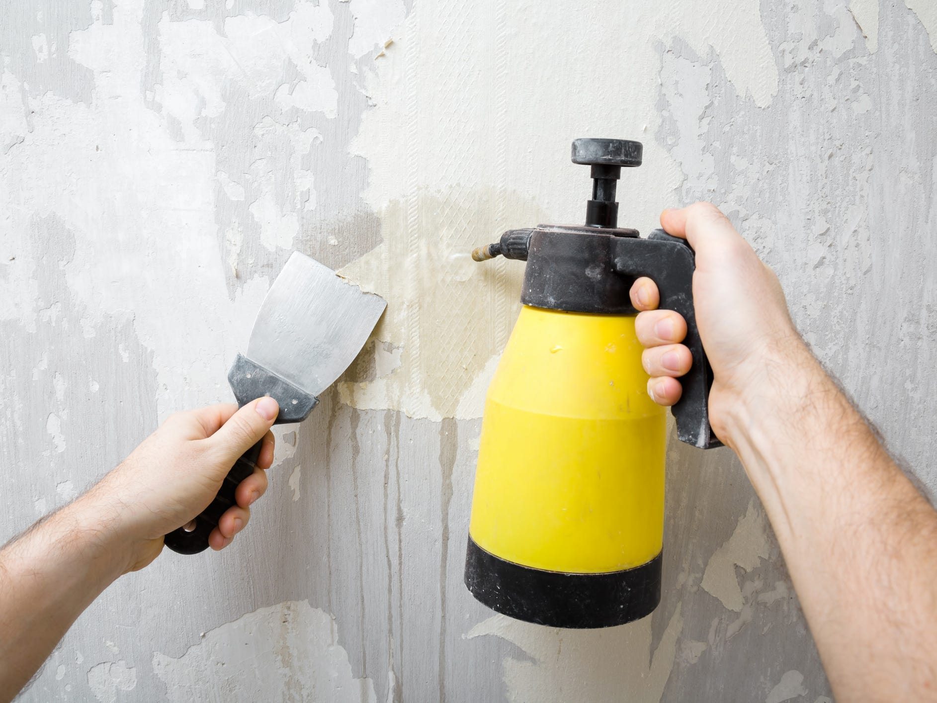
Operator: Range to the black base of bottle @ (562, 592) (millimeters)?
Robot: 459 mm
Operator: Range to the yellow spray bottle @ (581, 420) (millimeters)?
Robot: 452 mm
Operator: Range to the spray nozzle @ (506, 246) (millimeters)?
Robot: 520 mm
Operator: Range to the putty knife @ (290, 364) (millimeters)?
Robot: 552 mm
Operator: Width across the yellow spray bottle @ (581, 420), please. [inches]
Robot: 5.4 in
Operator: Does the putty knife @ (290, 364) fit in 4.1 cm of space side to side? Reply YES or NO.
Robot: NO
